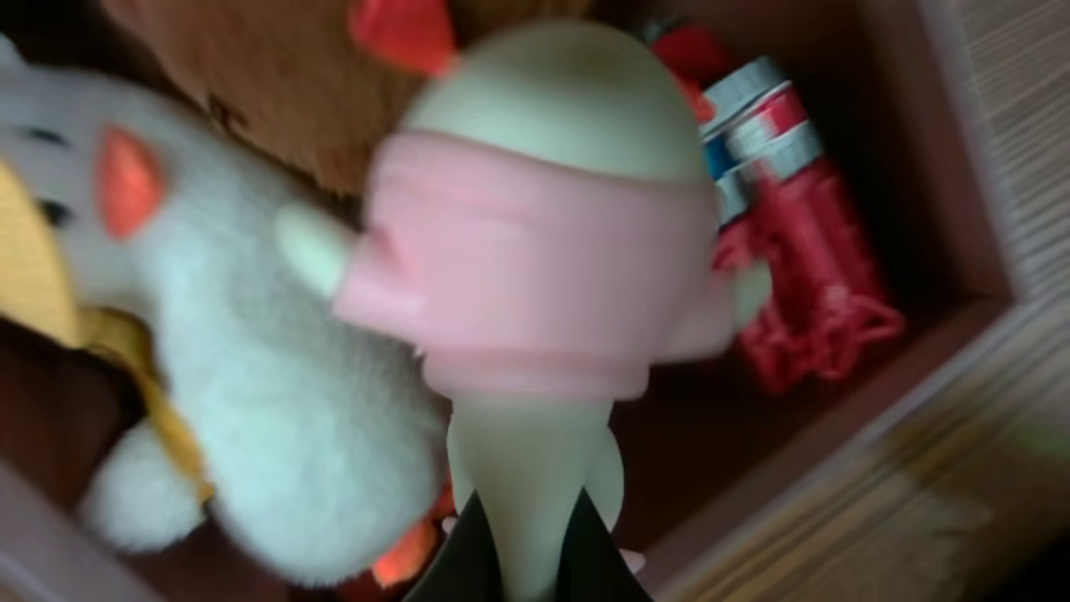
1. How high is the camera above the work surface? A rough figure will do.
About 183 mm
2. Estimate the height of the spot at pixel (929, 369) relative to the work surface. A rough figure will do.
About 83 mm
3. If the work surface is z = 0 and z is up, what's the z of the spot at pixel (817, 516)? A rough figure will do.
About 0 mm
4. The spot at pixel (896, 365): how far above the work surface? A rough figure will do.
About 79 mm
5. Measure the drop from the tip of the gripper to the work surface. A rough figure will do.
About 100 mm
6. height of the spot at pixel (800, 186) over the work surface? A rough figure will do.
About 72 mm
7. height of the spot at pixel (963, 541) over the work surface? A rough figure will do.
About 0 mm
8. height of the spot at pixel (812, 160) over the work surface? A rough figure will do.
About 70 mm
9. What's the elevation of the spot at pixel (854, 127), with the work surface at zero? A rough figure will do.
About 60 mm
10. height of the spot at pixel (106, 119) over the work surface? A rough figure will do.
About 63 mm
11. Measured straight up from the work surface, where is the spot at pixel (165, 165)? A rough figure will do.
About 65 mm
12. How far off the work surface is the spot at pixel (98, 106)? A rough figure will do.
About 62 mm
